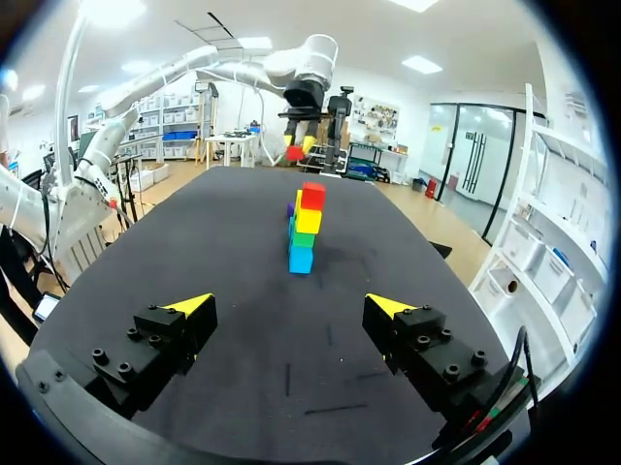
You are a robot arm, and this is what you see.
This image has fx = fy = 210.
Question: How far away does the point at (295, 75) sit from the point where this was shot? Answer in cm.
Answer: Close to 42.1 centimeters.

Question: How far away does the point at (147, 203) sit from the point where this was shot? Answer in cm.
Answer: Close to 204.3 centimeters.

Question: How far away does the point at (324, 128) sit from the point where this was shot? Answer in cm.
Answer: Close to 355.7 centimeters.

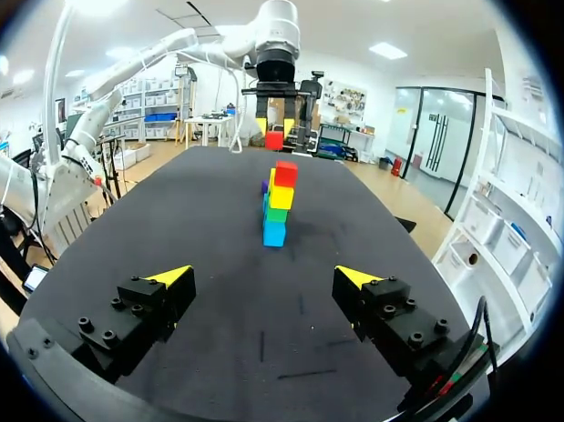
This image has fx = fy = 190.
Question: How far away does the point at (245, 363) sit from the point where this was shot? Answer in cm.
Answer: Close to 13.9 centimeters.

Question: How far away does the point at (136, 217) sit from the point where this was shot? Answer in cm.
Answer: Close to 28.5 centimeters.

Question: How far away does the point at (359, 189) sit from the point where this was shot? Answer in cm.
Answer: Close to 57.5 centimeters.

